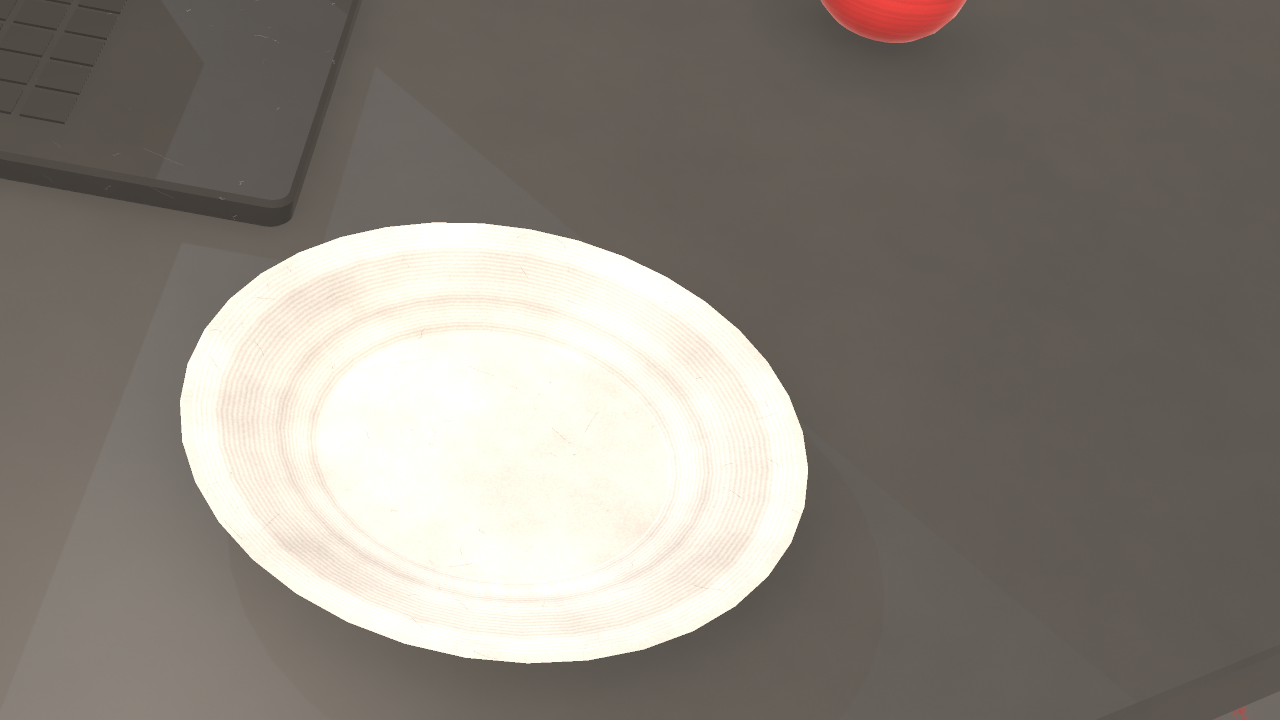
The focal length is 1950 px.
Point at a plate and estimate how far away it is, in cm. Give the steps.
Position in the image: (493, 442)
Opposite edges: (186, 371), (801, 513)
Size in the image = √((801 - 186)² + (513 - 371)²) = 631 px
True size ≈ 19.5 cm
Depth = focal length · true size / size in the image = 1950 · 19.5 / 631 = 60.3 cm
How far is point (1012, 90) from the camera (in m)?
0.85
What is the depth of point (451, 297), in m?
0.66
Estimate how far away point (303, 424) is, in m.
0.61
